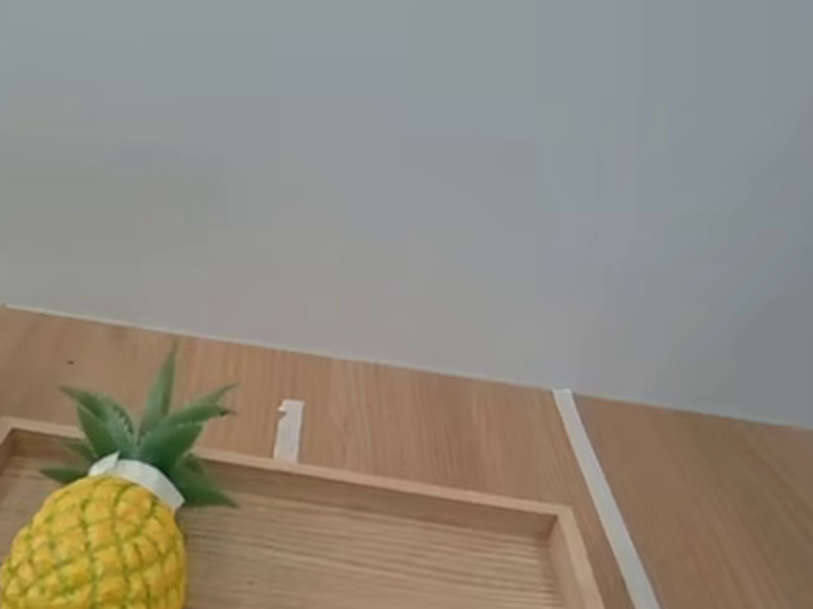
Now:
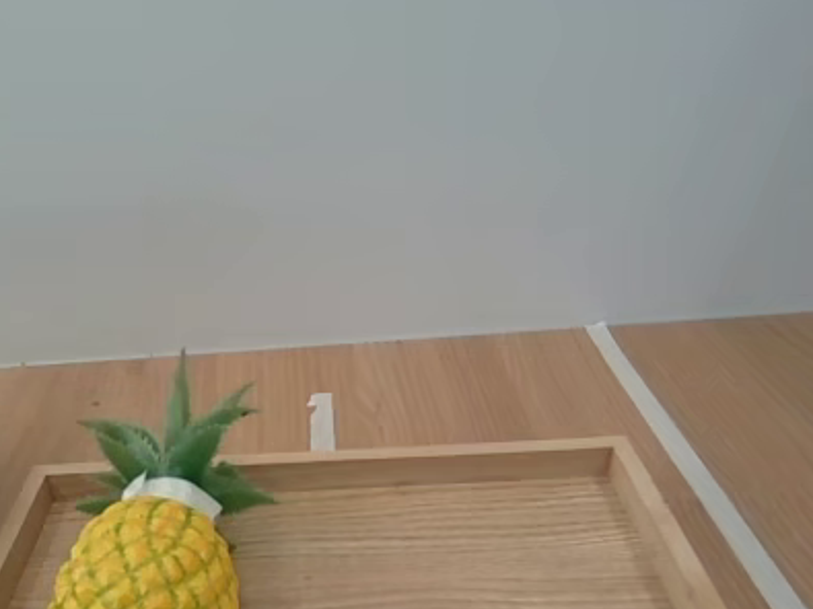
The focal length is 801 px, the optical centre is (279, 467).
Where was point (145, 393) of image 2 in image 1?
[121, 363]
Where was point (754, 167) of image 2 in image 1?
[737, 279]
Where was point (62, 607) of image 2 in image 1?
[16, 572]
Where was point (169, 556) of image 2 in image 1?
[130, 543]
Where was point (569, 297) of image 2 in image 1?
[543, 359]
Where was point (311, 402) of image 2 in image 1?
[282, 407]
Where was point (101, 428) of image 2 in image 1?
[82, 400]
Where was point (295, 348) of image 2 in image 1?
[275, 350]
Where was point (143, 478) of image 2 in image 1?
[114, 457]
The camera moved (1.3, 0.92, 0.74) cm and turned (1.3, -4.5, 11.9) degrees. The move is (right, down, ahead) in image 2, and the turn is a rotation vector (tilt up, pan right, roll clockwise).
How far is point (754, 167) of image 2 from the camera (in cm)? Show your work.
Same point in image 1: (737, 279)
Lens distortion: small
Corrected for the turn = (737, 279) rotated by (-1.3, 4.5, -11.9) degrees = (771, 189)
Parallax in y = 189 − 167 = 22 px
Pixels from centre = 189 − 467 = -278 px
Depth = (focal length × move down − pixels from centre × move ahead) ÷ parallax = (801 × 0.92 − (-278) × 0.74) ÷ 22 = (736.92 − (-205.72)) ÷ 22 = 942.64 ÷ 22 = 42.8 cm
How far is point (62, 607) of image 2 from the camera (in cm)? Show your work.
Same point in image 1: (16, 572)
Lens distortion: small
Corrected for the turn = (16, 572) rotated by (-1.3, 4.5, -11.9) degrees = (111, 633)
Parallax in x = 111 − 62 = 49 px
Pixels from centre = 111 − 279 = -168 px
Depth = (focal length × move right − pixels from centre × move ahead) ÷ parallax = (801 × 1.3 − (-168) × 0.74) ÷ 49 = (1041.3 − (-124.32)) ÷ 49 = 1165.62 ÷ 49 = 23.8 cm
